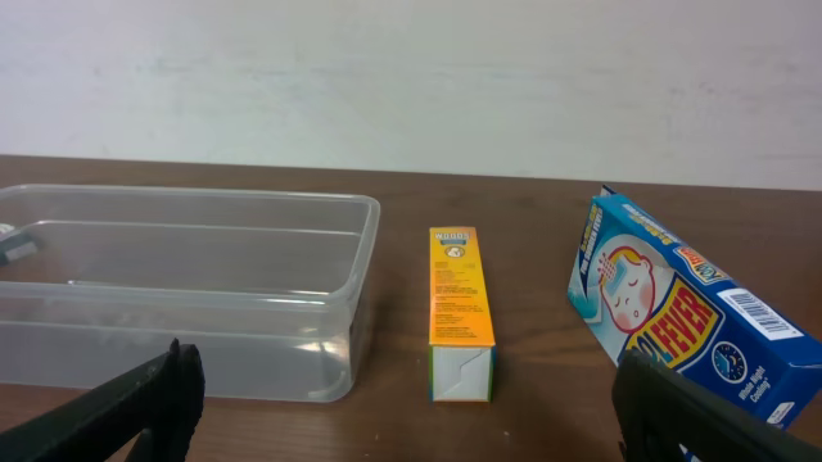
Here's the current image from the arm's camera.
Q: Edge to edge, how wide is the yellow box at (460, 335)? Tell me briefly.
A: Edge to edge, the yellow box at (460, 335) spans 39 mm.
Q: Estimate the camera's range to the blue box at (660, 303). Tell me briefly.
A: The depth of the blue box at (660, 303) is 264 mm.
